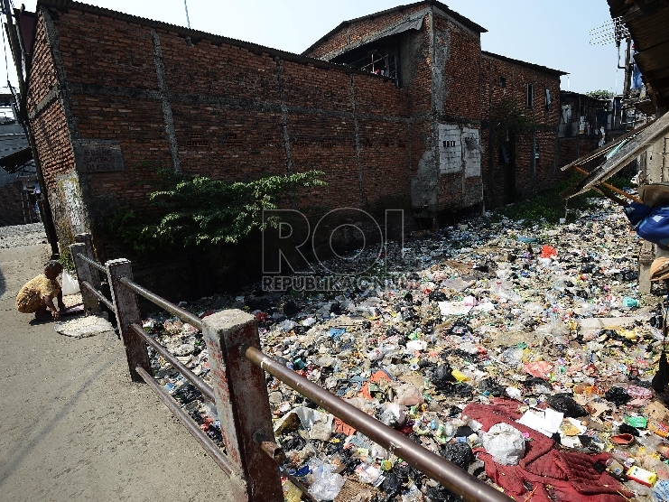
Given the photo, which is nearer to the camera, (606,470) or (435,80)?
(606,470)

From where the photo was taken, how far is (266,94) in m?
7.90

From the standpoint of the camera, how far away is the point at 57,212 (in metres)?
8.01

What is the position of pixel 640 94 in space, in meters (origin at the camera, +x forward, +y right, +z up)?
(9.94, 9.05, 4.63)

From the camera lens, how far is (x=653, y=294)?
510 cm

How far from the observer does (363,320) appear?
5485 mm

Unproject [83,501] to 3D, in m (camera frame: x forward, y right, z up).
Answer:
(1.72, -1.22, -1.22)

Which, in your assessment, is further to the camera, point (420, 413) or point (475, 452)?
point (420, 413)

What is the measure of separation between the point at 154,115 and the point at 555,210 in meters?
12.2

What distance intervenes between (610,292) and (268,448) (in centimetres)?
619

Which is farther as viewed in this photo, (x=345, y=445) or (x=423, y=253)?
(x=423, y=253)

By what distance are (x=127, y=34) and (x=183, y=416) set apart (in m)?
6.69

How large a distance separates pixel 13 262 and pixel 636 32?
1346cm

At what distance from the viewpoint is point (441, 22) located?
10401 mm

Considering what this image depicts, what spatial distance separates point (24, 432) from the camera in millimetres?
2250

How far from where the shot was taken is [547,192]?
17.3 meters

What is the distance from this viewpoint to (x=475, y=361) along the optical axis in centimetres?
408

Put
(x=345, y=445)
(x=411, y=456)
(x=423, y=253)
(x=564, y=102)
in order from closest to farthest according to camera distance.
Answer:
(x=411, y=456) → (x=345, y=445) → (x=423, y=253) → (x=564, y=102)

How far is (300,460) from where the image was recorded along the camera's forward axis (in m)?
2.86

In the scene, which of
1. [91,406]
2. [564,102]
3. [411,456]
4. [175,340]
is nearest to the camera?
[411,456]

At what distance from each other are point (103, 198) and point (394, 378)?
5.46 m

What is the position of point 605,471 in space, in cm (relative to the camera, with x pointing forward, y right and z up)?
(251, 202, -164)

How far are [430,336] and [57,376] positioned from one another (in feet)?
13.4
